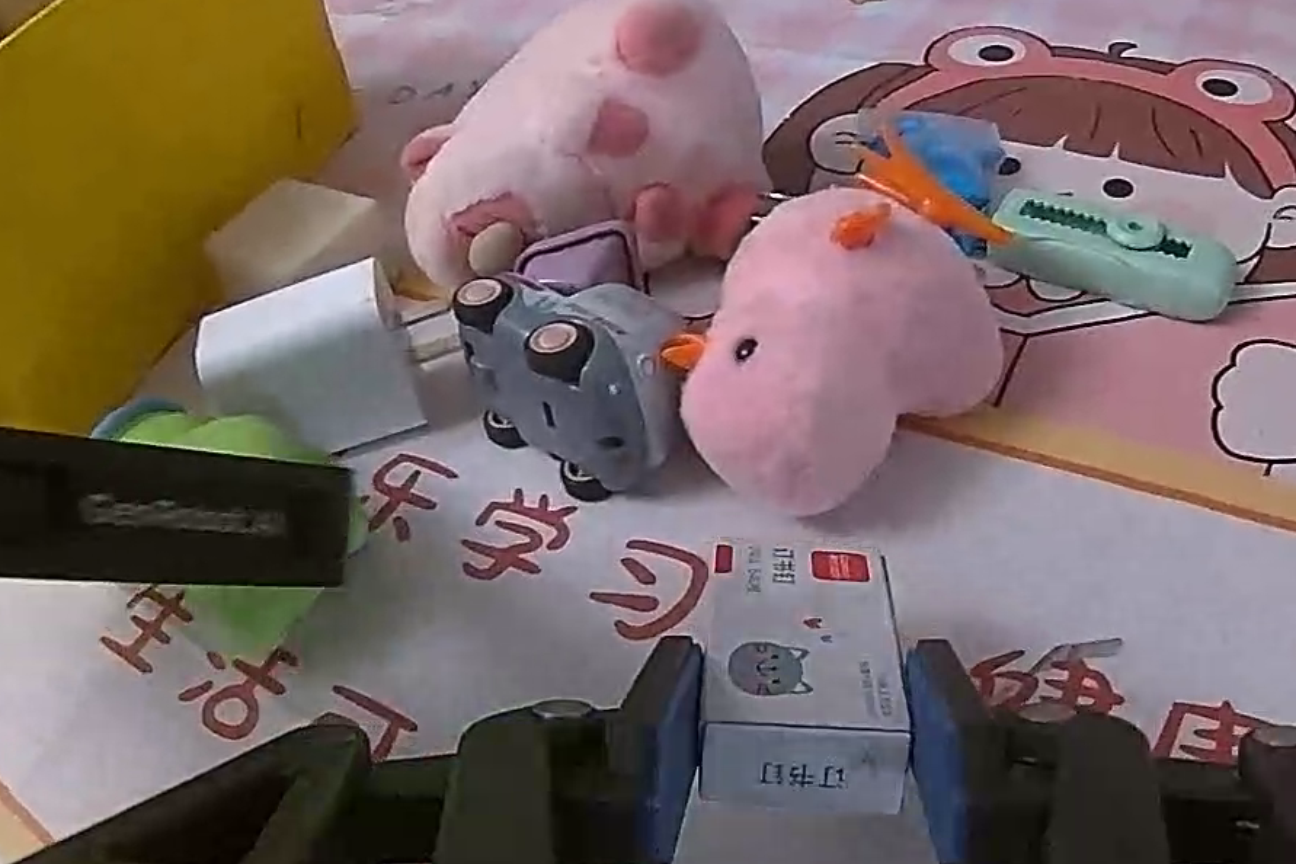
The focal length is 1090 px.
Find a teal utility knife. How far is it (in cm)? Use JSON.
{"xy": [1058, 239], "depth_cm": 28.3}
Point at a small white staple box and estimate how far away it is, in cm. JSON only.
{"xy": [800, 704], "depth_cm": 12.1}
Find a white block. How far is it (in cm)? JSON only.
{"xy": [314, 357], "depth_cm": 24.6}
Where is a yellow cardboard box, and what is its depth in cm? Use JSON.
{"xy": [0, 186], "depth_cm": 23.9}
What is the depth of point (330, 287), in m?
0.250
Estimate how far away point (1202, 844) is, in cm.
8.4
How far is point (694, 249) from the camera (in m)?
0.301
